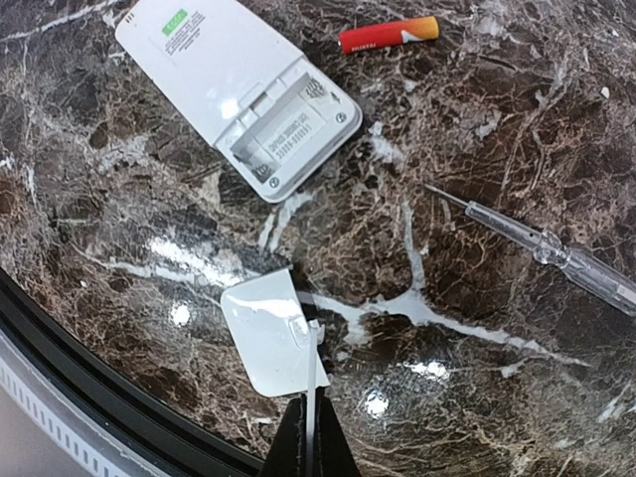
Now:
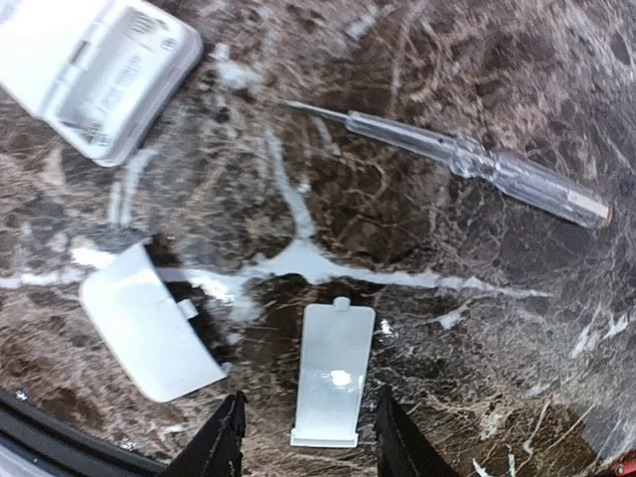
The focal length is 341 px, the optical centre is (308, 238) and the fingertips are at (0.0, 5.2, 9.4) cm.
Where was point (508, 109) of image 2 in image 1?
[585, 212]
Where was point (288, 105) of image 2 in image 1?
[425, 186]
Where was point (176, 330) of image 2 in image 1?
[300, 342]
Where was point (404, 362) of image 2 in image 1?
[467, 398]
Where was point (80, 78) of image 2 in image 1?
[255, 121]
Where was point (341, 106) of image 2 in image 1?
[462, 193]
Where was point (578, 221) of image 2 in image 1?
[623, 309]
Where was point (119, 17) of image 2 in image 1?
[298, 80]
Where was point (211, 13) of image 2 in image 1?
[372, 93]
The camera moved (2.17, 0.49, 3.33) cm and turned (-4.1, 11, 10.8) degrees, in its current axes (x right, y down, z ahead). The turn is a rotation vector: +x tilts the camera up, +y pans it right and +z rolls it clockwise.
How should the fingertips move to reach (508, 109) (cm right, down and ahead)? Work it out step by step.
Same point in image 1: (585, 212)
Lens distortion: noticeable, but triangulation still works here
With the camera's turn undone = (585, 212) rotated by (4.1, -11, -10.8) degrees = (482, 152)
Disparity in y = 152 - 109 = 43 px
Pixels from centre = 152 - 238 = -86 px
Depth = (focal length * move down - pixels from centre * move ahead) / disparity = (341 * 0.49 - (-86) * 3.33) / 43 = (167.09 - (-286.38)) / 43 = 453.47 / 43 = 10.5 cm
Right of the camera: about 7.4 cm
Down from the camera: about -4.8 cm
Offset = (right, down, depth) - fingertips = (7.4, -4.8, 10.5) - (0.0, 5.2, 9.4) = (7.4, -10.0, 1.1) cm
Between the fingers? no
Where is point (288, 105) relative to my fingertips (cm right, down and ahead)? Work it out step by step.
Same point in image 1: (425, 186)
Lens distortion: too large to triangulate
Estimated depth: about 10.3 cm
Right of the camera: about -0.6 cm
Down from the camera: about -4.2 cm
Offset = (right, down, depth) - fingertips = (-0.6, -4.2, 10.3) - (0.0, 5.2, 9.4) = (-0.6, -9.4, 0.9) cm
Between the fingers? no
